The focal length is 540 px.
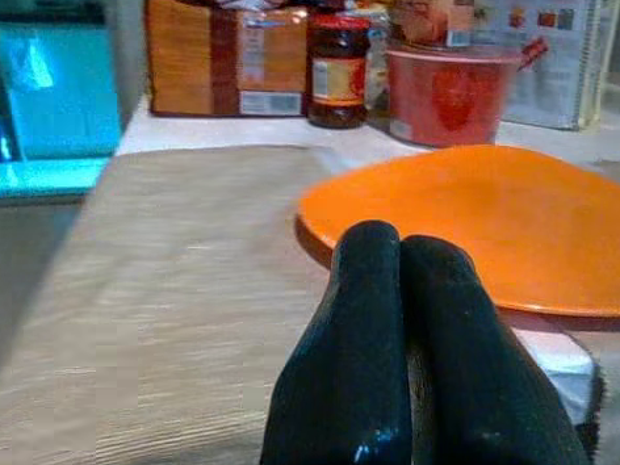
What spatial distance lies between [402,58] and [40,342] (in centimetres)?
36.6

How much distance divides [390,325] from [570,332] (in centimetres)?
18.7

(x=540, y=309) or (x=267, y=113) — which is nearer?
(x=540, y=309)

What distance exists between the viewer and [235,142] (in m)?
0.500

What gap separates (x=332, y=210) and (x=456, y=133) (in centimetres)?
21.5

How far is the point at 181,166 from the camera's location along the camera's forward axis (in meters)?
0.422

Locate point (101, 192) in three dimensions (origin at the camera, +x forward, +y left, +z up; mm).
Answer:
(372, 141, 28)

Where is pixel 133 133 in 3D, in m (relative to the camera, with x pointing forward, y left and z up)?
(0.519, 0.167, 0.095)

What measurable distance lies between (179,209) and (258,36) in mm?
273

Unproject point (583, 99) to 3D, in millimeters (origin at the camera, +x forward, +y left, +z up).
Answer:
(537, -290, 142)

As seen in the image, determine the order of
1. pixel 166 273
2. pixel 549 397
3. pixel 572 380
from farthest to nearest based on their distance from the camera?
1. pixel 166 273
2. pixel 572 380
3. pixel 549 397

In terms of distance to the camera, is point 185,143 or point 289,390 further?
point 185,143

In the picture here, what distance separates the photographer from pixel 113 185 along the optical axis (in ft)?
1.252

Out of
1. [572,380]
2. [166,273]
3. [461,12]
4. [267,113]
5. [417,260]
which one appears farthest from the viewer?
[267,113]

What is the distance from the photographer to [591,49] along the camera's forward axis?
0.513 m

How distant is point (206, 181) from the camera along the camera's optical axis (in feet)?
1.287

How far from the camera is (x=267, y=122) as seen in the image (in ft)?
1.876

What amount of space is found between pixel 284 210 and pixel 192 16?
291 mm

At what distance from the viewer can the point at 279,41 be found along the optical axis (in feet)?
1.795

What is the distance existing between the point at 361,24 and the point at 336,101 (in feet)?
0.259

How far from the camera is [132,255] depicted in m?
0.289

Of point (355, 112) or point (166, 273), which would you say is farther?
point (355, 112)

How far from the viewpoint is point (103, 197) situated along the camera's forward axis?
1.188 feet
